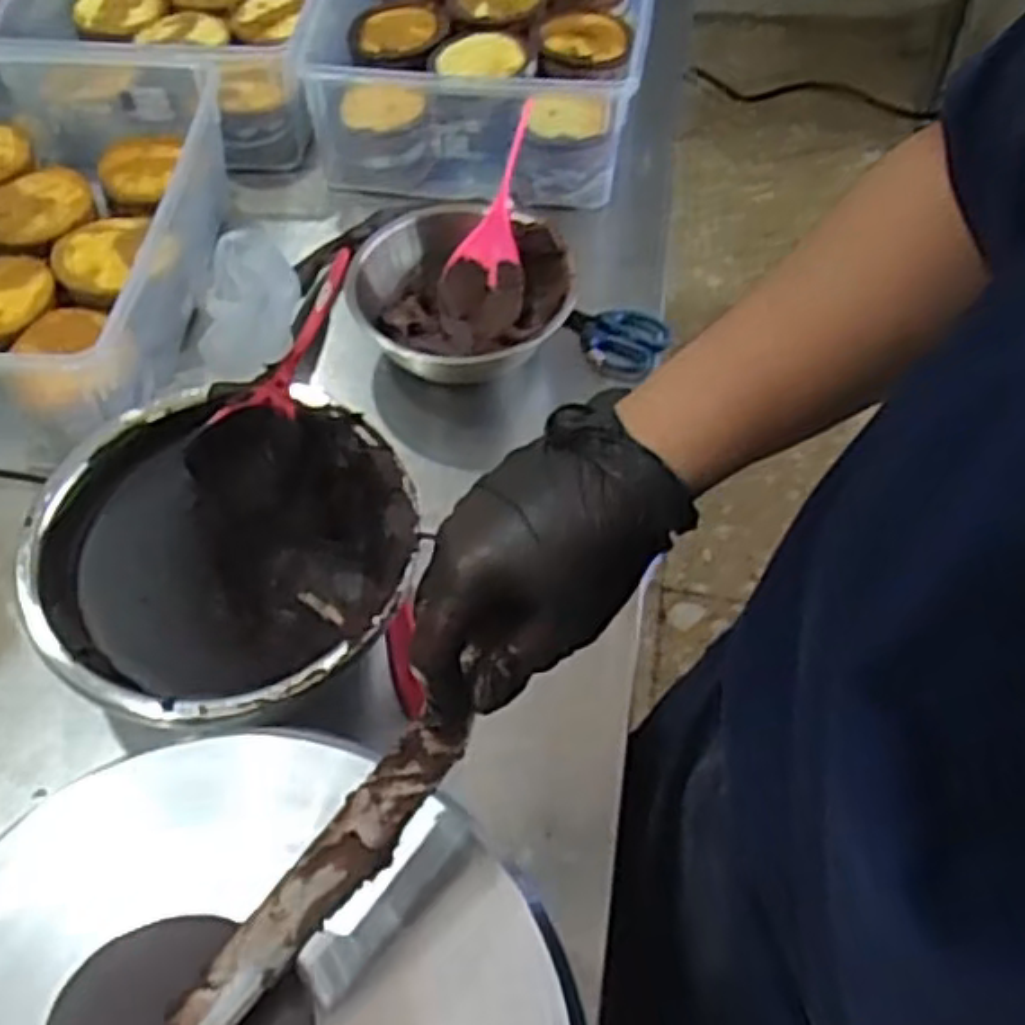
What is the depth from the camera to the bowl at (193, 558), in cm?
67.3
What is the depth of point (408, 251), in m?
0.769
